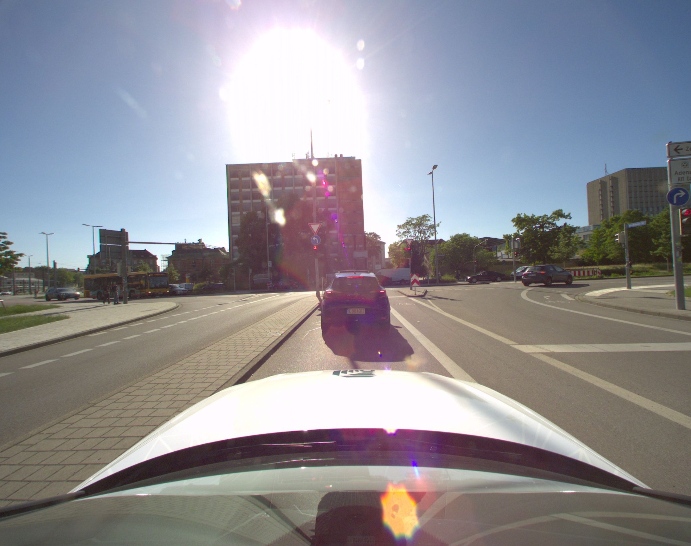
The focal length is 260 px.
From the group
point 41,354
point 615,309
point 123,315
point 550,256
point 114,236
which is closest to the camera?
point 41,354

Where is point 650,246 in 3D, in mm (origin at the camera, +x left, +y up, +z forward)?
(-53664, 4472, 46207)

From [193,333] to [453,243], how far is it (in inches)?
1761

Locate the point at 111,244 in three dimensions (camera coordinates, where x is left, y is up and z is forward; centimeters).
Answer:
(1947, 220, 2103)

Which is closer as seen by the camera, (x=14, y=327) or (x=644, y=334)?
(x=644, y=334)

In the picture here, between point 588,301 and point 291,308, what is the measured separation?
12.9m

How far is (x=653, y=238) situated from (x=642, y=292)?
53.5 meters

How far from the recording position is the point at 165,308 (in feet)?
49.0

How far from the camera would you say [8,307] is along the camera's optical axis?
783 inches

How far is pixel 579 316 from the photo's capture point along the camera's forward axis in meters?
8.11

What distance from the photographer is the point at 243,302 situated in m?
16.5

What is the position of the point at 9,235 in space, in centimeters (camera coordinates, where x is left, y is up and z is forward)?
(2239, 236, 1701)

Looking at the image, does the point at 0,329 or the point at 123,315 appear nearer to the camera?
the point at 0,329

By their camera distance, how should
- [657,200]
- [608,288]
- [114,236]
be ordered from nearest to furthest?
[657,200] < [608,288] < [114,236]

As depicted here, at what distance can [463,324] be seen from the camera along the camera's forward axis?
287 inches

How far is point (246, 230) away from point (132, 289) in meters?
26.2

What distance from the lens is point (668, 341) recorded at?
5304mm

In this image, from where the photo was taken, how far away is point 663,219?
57500 millimetres

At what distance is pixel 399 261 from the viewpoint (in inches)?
3135

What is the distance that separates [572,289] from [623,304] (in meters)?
6.23

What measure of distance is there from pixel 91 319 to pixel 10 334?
274 centimetres

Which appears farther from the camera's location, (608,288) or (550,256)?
(550,256)

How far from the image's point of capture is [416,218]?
71.2 metres
